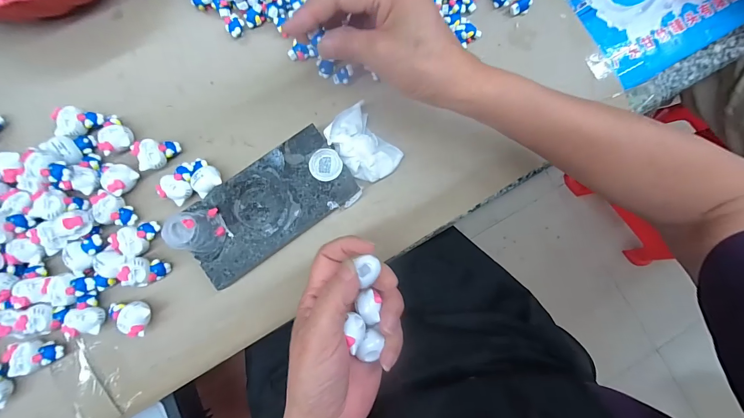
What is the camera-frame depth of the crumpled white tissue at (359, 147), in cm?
29.3
